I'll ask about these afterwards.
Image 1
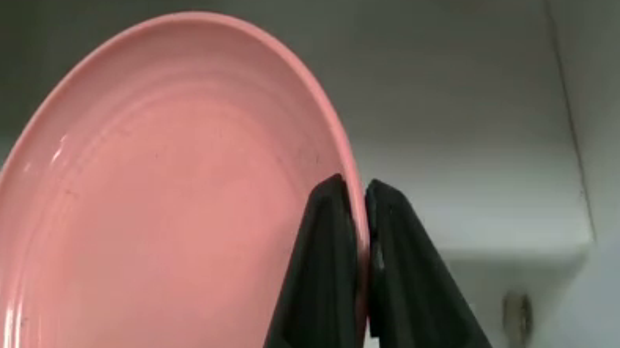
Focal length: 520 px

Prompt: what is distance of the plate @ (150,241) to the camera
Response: About 16.4 centimeters.

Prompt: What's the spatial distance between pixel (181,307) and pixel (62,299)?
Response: About 5.4 centimeters.

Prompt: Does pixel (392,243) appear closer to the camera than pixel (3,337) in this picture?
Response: Yes.

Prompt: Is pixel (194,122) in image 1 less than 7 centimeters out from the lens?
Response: No.

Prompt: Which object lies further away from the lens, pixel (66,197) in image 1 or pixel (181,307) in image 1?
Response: Pixel (66,197) in image 1.

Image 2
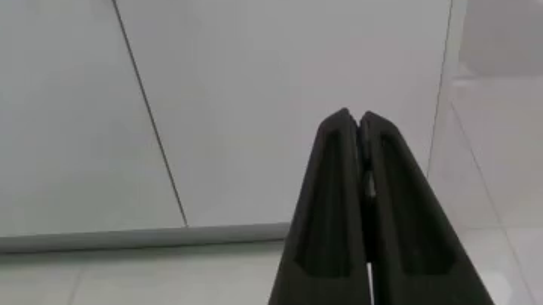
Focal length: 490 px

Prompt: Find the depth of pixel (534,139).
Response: About 98.7 centimeters.

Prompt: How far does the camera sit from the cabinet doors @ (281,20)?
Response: About 56.3 centimeters.

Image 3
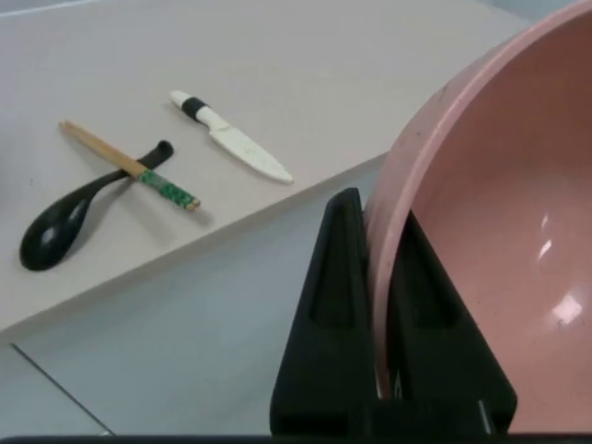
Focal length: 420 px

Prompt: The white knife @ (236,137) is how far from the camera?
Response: About 43.9 centimeters.

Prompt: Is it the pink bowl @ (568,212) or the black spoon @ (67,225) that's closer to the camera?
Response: The pink bowl.

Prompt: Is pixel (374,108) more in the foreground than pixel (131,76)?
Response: Yes.

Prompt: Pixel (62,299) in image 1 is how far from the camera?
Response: About 17.8 centimeters.

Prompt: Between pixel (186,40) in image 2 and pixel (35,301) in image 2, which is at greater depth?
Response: Pixel (35,301) in image 2.

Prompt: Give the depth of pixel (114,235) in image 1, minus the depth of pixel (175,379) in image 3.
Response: -31.1 centimeters.

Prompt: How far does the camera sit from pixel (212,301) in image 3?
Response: About 43.3 centimeters.

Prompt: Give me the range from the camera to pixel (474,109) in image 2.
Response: About 107.3 centimeters.

